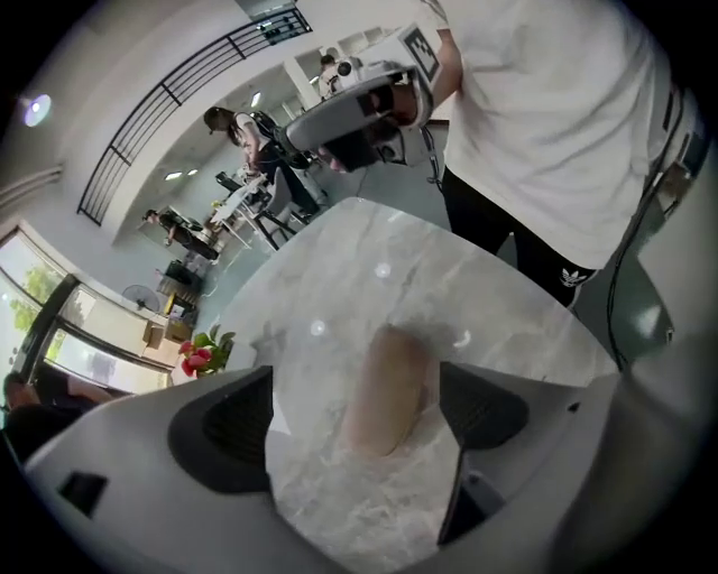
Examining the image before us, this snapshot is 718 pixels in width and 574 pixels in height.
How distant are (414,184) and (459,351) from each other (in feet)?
6.882

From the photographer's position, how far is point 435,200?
4.952ft

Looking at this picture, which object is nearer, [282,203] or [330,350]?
[330,350]

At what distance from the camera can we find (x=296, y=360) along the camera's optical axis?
0.278 metres

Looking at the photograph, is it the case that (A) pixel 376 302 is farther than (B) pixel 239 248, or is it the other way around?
(B) pixel 239 248

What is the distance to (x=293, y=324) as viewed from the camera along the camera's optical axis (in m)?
0.320

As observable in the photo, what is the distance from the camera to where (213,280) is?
2.757 metres

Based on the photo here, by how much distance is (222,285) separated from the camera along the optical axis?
2.430 meters

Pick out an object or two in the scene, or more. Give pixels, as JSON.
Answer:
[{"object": "case", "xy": [387, 386]}]

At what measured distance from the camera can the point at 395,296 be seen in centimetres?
26.3

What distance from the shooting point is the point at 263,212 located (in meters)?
1.135

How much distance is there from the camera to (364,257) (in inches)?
12.88

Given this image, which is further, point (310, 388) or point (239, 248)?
point (239, 248)

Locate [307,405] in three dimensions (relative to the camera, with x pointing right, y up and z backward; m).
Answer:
(-0.082, -0.189, -0.230)

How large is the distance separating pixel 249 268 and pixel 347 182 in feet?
6.576

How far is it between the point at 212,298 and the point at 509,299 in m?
3.503

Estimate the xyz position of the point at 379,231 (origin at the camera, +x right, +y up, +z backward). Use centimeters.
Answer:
(4.1, 11.4, -34.3)

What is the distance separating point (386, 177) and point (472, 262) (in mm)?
2352
